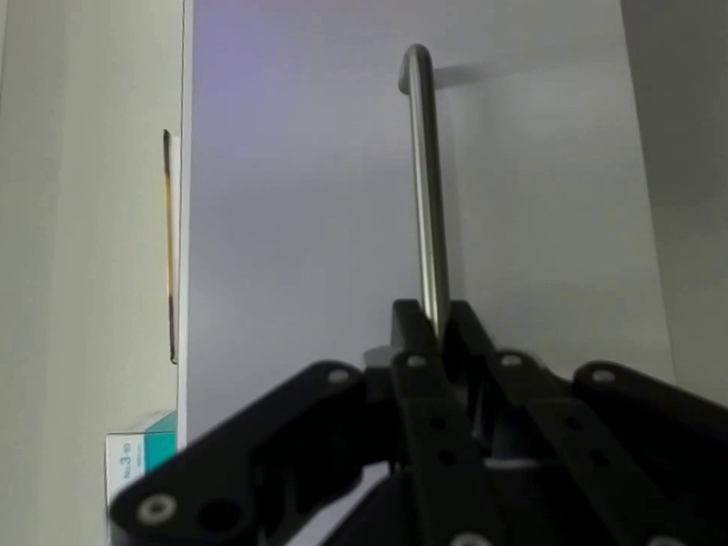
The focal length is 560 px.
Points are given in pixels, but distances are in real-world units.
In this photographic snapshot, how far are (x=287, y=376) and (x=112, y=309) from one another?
814mm

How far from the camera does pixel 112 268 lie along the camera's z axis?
903 millimetres

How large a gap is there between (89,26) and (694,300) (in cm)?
106.7

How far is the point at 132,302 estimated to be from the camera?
0.889m

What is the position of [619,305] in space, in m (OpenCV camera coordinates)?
(0.078, 0.010, 0.175)

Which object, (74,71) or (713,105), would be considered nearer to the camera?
(713,105)

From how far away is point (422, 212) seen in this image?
0.170 m

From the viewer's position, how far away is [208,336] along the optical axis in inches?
6.93

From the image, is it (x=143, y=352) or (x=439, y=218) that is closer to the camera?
(x=439, y=218)

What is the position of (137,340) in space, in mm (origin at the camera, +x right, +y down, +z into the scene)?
(-366, 110, 877)

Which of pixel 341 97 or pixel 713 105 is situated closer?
pixel 341 97

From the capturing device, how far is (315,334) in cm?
17.6

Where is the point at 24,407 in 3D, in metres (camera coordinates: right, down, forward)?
(-0.550, 0.218, 0.869)

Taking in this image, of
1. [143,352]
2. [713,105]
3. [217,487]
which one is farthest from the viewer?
[143,352]

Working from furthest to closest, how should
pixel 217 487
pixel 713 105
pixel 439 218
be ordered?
pixel 713 105 → pixel 439 218 → pixel 217 487

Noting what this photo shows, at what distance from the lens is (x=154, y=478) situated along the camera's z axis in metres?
0.088

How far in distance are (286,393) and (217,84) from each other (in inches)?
4.87

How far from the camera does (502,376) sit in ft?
0.404

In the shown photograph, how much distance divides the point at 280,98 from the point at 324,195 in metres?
0.038

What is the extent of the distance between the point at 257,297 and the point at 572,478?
0.380 ft

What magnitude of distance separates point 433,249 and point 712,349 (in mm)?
265

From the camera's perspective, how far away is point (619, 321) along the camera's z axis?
0.571ft

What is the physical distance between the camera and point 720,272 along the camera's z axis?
35.5 centimetres
